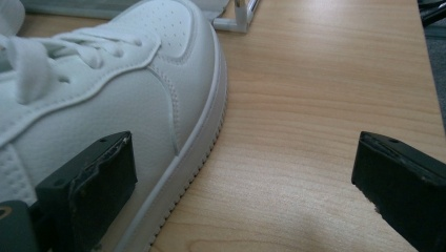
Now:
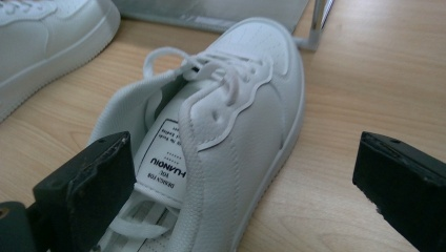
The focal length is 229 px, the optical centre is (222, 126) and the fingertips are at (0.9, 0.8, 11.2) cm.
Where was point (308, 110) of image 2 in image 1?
[232, 102]
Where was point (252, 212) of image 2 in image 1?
[153, 239]
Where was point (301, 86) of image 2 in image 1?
[213, 72]
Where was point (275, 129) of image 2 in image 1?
[156, 130]
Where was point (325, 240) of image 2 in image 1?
out of view
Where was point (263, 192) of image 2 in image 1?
[167, 211]
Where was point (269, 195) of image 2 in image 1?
[181, 215]
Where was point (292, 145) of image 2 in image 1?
[209, 146]
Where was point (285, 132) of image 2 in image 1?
[178, 134]
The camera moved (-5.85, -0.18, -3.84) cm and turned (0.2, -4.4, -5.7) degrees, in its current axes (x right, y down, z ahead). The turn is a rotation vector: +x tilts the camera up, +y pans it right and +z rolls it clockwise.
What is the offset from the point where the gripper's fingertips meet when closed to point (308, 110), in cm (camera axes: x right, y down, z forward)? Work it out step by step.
In image 1: (232, 102)
Lens distortion: small
Without the rotation = (232, 102) rotated by (-0.2, 4.4, 5.7) degrees = (252, 105)
Parallax in x = 252 - 308 = -56 px
Pixels from centre = 252 - 222 = 30 px
Depth = (focal length * move right - pixels from centre * move ahead) / parallax = (229 * (-5.85) - 30 * (-3.84)) / (-56) = (-1339.65 - (-115.2)) / (-56) = -1224.45 / (-56) = 21.9 cm
Right of the camera = (x - centre x) * depth / focal length = (308 - 222) * 21.9 / 229 = 8.2 cm
Down from the camera = (y - centre y) * depth / focal length = (110 - 126) * 21.9 / 229 = -1.5 cm
From the fingertips = (right, down, depth) - fingertips = (8.2, -1.5, 21.9) - (0.9, 0.8, 11.2) = (7.3, -2.3, 10.7) cm
Between the fingers? no
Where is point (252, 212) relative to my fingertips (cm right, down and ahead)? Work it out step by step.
In image 1: (153, 239)
Lens distortion: small
Without the rotation = (153, 239) rotated by (-0.2, 4.4, 5.7) degrees = (161, 231)
Parallax in x = 161 - 252 = -91 px
Pixels from centre = 161 - 222 = -61 px
Depth = (focal length * move right - pixels from centre * move ahead) / parallax = (229 * (-5.85) - (-61) * (-3.84)) / (-91) = (-1339.65 - 234.24) / (-91) = -1573.89 / (-91) = 17.3 cm
Right of the camera = (x - centre x) * depth / focal length = (252 - 222) * 17.3 / 229 = 2.3 cm
Down from the camera = (y - centre y) * depth / focal length = (212 - 126) * 17.3 / 229 = 6.5 cm
From the fingertips = (right, down, depth) - fingertips = (2.3, 6.5, 17.3) - (0.9, 0.8, 11.2) = (1.4, 5.7, 6.1) cm
Between the fingers? no
